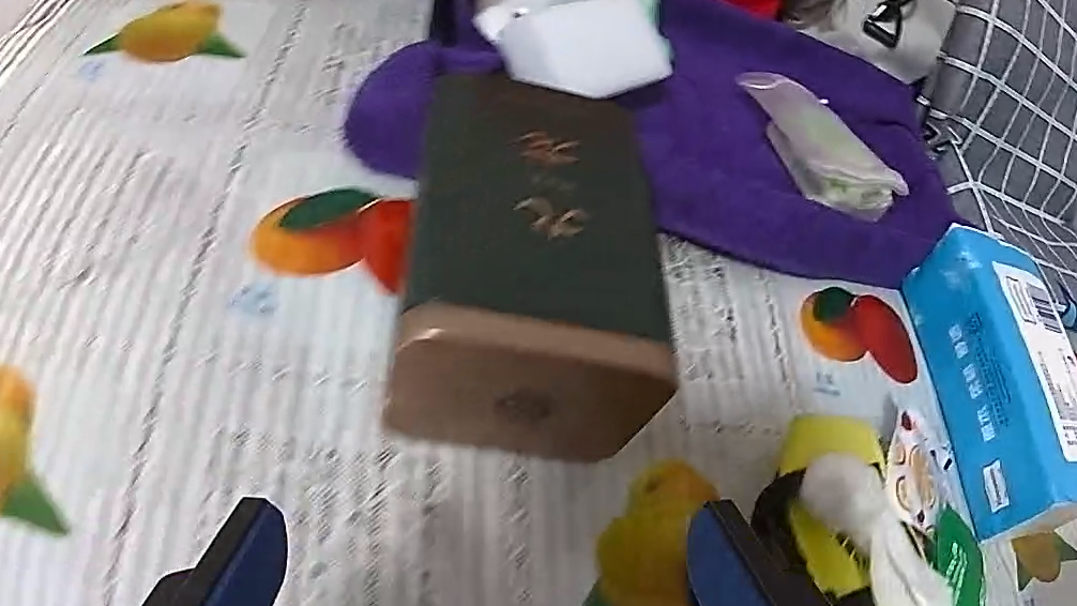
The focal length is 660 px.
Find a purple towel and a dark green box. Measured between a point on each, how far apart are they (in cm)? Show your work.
Purple towel: pixel (724, 150), depth ≈ 33.9 cm
Dark green box: pixel (535, 246), depth ≈ 18.8 cm
Gap across the image ≈ 14.1 cm
Depth gap = 33.9 - 18.8 = 15.1 cm
Straight-line distance = sqrt(gap across the image^2 + depth gap^2) = sqrt(14.1^2 + 15.1^2) = 20.7 cm
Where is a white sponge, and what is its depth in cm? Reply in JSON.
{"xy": [590, 49], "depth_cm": 28.7}
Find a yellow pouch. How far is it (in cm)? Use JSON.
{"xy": [829, 518], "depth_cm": 19.4}
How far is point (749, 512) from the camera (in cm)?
22.9
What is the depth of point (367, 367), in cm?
22.6
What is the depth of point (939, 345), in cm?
29.1
